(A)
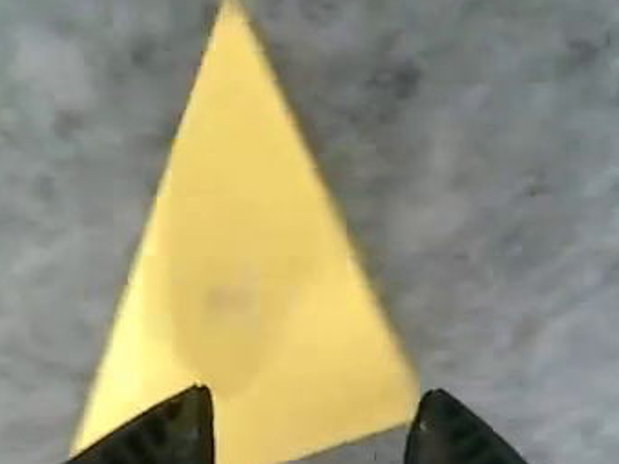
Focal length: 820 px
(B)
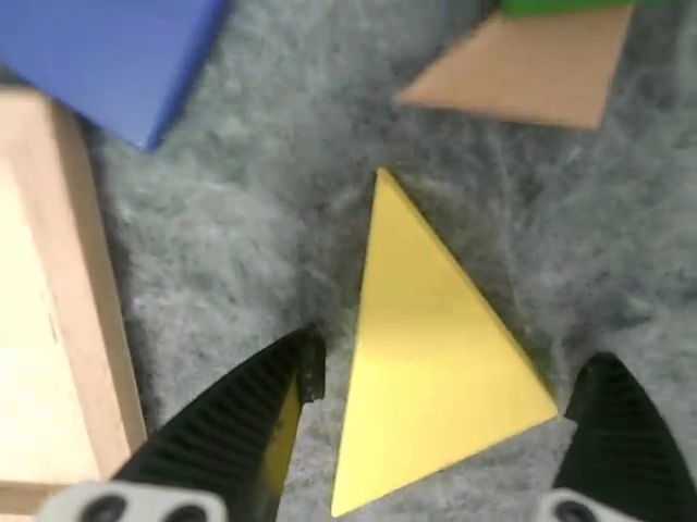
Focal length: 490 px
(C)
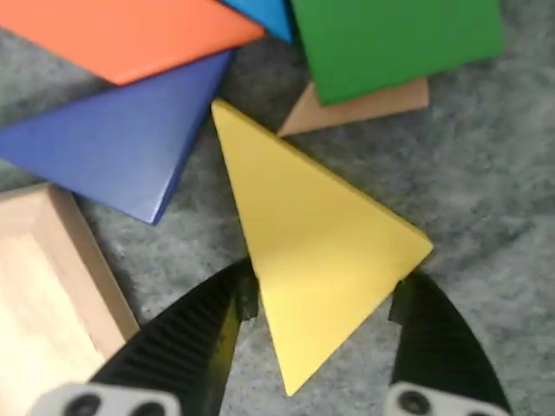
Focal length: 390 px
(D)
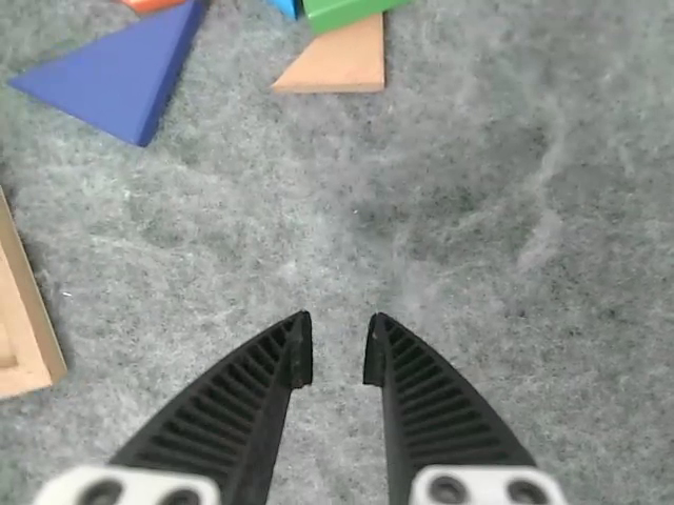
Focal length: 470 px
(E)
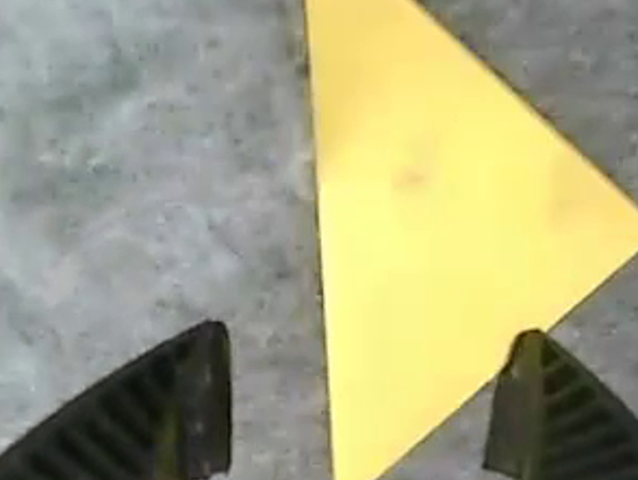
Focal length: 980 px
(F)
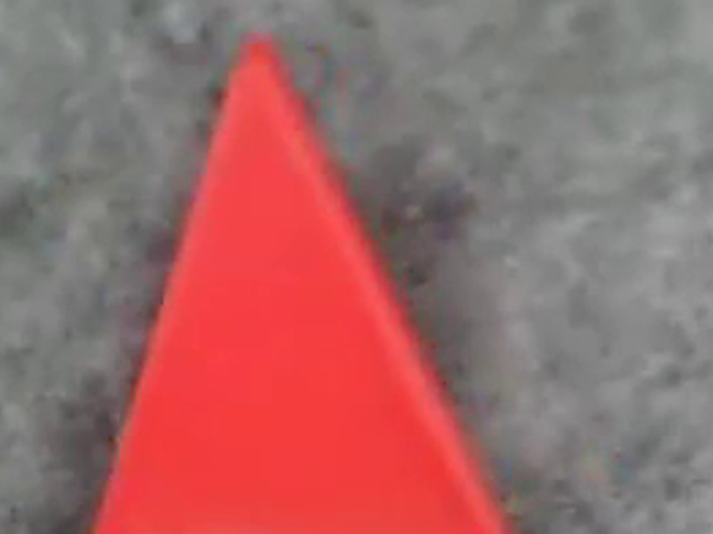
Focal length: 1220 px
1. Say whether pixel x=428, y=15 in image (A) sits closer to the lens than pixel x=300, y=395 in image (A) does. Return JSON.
{"value": true}
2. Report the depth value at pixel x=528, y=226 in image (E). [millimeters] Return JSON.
{"value_mm": 151}
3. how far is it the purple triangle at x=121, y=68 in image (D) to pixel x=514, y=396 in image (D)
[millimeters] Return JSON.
{"value_mm": 166}
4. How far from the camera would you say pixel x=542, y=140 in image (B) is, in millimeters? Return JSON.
{"value_mm": 95}
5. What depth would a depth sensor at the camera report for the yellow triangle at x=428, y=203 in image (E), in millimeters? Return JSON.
{"value_mm": 150}
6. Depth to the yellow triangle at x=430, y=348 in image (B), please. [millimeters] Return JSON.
{"value_mm": 110}
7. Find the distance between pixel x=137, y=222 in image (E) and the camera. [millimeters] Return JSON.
{"value_mm": 157}
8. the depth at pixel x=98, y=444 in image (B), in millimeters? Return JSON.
{"value_mm": 121}
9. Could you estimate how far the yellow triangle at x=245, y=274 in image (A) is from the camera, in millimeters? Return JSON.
{"value_mm": 130}
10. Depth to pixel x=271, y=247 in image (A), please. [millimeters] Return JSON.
{"value_mm": 129}
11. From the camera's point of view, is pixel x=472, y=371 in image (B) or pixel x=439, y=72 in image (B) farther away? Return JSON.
{"value": "pixel x=472, y=371 in image (B)"}
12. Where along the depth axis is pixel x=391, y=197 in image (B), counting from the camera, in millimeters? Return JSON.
{"value_mm": 97}
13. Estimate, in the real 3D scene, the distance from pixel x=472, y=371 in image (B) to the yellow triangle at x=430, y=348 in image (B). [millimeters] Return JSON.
{"value_mm": 11}
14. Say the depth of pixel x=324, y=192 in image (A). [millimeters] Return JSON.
{"value_mm": 125}
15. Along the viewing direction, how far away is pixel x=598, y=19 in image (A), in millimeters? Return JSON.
{"value_mm": 115}
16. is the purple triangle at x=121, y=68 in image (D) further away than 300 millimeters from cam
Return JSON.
{"value": false}
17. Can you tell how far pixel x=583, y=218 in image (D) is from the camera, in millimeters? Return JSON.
{"value_mm": 153}
